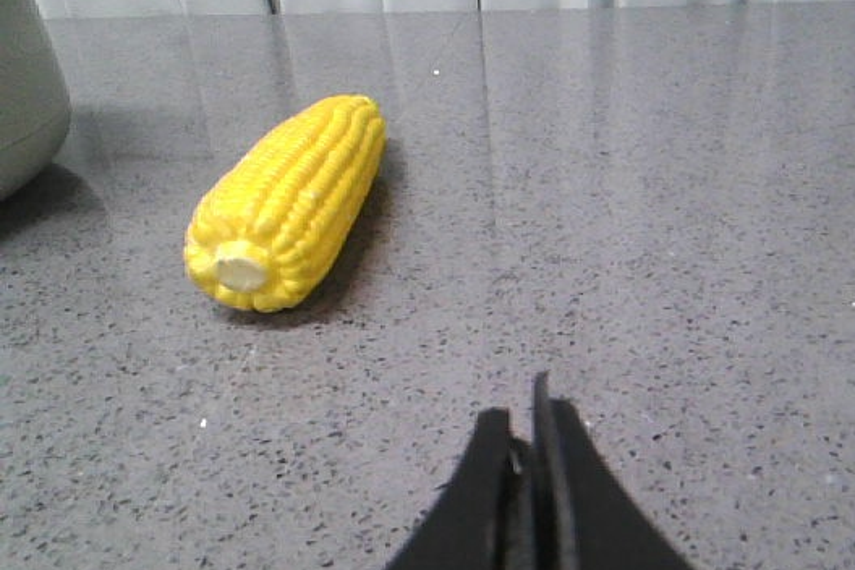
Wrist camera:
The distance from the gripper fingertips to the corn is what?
Around 0.181m to the corn.
